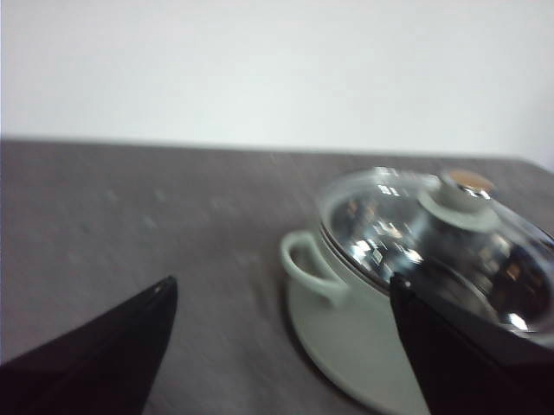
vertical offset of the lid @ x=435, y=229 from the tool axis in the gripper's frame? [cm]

down 7.2 cm

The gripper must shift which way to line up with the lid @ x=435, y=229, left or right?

right

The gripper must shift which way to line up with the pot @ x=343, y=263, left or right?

right

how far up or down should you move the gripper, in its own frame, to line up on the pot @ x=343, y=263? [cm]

down 7.4 cm

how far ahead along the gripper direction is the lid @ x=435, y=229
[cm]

21.3 cm

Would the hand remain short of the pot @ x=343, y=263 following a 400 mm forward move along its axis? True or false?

false

